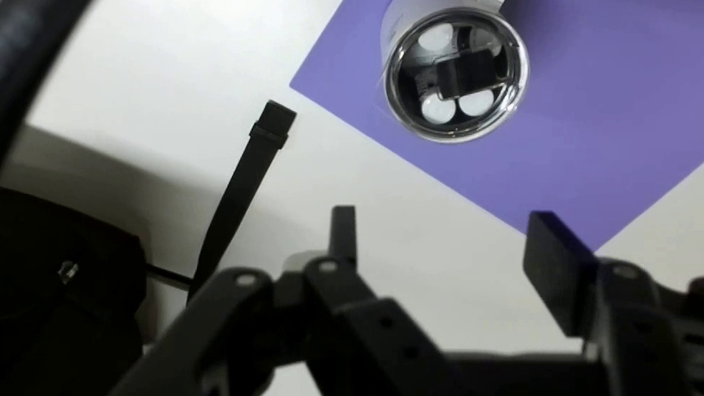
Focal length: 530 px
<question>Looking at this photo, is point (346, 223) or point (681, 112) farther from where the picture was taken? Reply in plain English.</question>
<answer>My answer is point (681, 112).</answer>
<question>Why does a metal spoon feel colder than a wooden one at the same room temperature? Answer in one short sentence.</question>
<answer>Metal conducts heat away from your hand faster than wood does.</answer>
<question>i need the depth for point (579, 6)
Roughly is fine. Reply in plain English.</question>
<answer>0.38 metres from the camera.</answer>
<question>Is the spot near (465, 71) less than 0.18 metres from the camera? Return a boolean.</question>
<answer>False</answer>
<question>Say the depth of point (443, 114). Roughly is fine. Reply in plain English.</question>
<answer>It's roughly 0.34 metres from the lens.</answer>
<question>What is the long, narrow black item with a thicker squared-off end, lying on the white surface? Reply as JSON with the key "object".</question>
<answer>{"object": "strap"}</answer>
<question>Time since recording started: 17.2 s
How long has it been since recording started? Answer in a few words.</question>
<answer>17.2 seconds</answer>
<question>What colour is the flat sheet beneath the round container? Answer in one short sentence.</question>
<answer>The sheet is purple.</answer>
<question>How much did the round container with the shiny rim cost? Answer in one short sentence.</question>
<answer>I can't tell its price from the photo.</answer>
